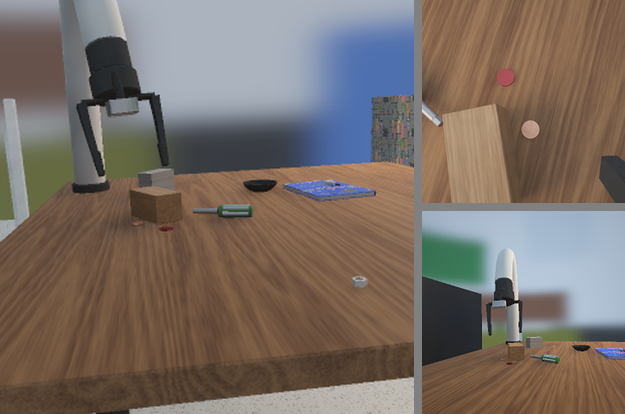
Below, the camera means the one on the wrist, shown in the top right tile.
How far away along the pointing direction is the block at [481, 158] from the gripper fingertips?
Roughly 3.8 cm.

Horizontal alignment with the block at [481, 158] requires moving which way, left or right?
Left.

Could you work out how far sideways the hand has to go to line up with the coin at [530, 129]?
Right 1.3 cm.

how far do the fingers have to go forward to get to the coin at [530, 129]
Roughly 8.7 cm.

